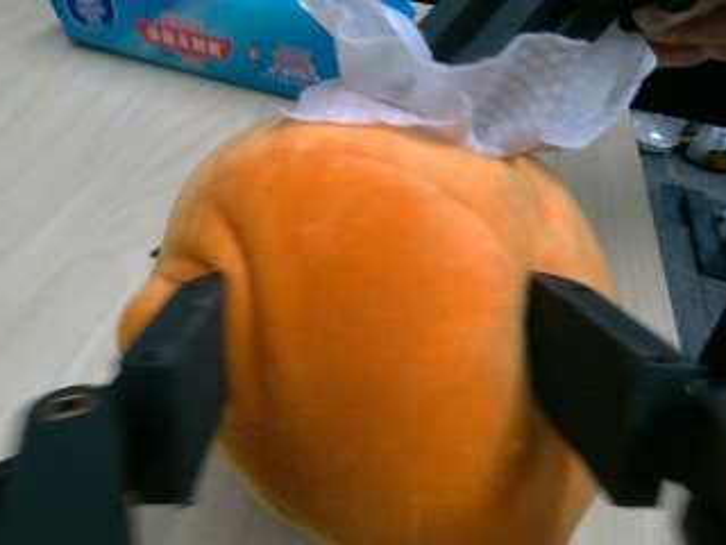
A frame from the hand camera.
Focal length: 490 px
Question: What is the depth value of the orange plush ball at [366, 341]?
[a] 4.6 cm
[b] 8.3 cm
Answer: b

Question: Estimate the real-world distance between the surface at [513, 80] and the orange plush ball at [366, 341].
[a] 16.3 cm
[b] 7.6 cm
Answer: b

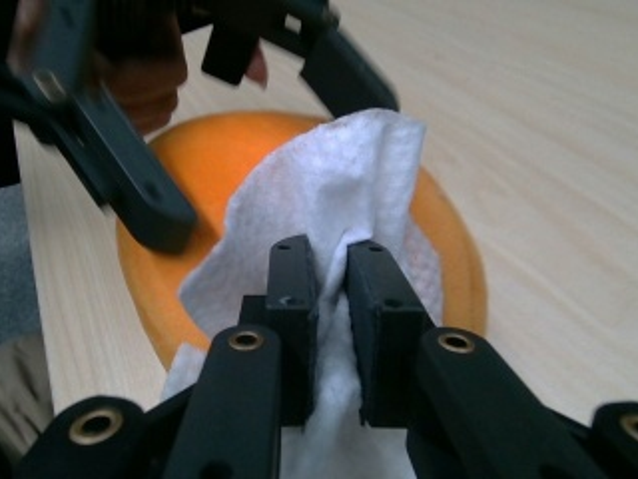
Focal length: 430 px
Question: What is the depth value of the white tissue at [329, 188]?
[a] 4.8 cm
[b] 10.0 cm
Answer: b

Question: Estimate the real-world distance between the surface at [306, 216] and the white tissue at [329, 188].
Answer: 0.9 cm

